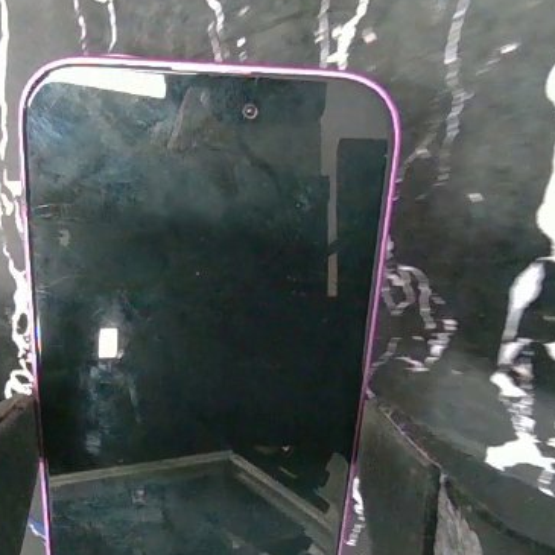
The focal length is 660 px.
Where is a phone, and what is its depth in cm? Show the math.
Pixel: (207, 171)
Edges: (35, 355), (366, 375)
Size in the image = sqrt((366 - 35)^2 + (375 - 355)^2) = 332 px
Actual size: about 6.9 cm
Depth = focal length * actual size / size in the image = 660 * 6.9 / 332 = 13.7 cm
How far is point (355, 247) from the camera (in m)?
0.129
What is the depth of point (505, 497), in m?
0.087
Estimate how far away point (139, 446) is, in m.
0.144
